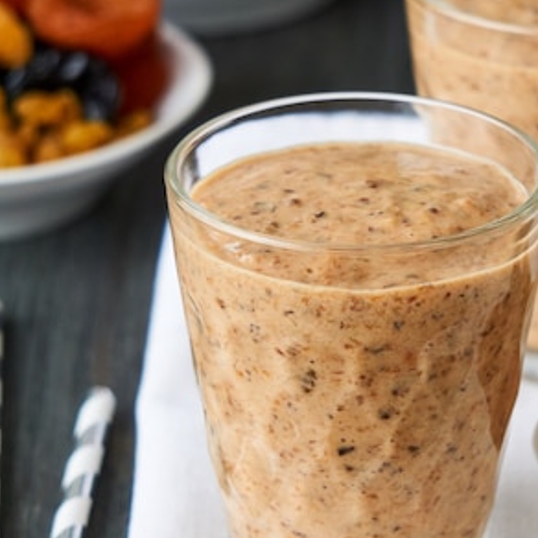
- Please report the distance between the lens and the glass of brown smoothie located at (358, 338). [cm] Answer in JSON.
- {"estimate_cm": 51.0}
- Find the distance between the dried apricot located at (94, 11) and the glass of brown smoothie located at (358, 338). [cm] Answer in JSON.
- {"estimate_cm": 28.3}
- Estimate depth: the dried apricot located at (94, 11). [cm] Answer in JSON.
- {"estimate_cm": 76.7}
